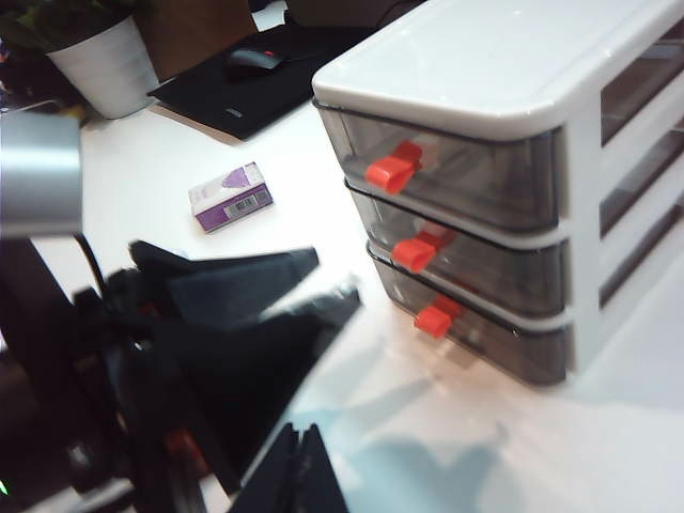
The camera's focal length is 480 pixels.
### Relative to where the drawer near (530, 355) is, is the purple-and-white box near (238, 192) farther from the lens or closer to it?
Farther.

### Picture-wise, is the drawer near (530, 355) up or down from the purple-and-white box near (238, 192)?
Down.

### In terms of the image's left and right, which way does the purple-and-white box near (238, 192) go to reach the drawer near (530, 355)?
Right.

